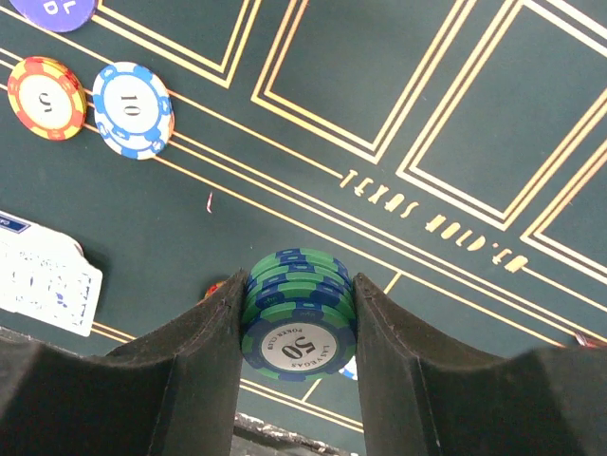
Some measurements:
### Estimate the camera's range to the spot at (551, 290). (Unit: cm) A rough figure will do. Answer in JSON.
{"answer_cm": 25}

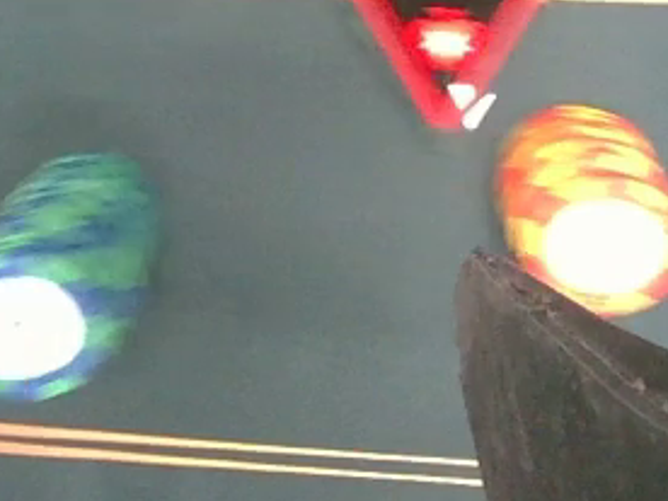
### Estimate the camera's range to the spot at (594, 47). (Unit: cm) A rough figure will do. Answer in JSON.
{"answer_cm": 26}

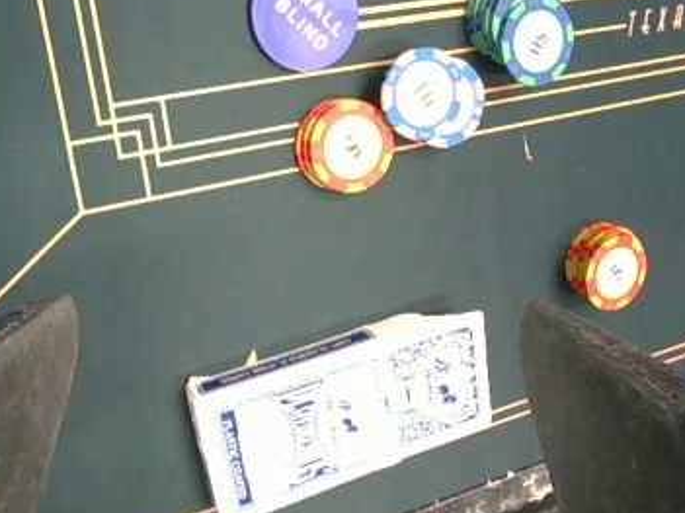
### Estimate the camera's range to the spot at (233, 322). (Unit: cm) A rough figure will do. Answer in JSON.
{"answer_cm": 34}

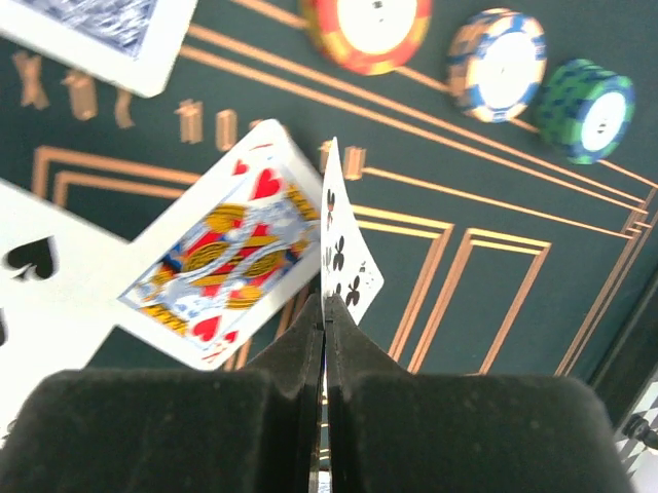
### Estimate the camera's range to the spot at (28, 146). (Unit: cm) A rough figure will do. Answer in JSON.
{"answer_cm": 11}

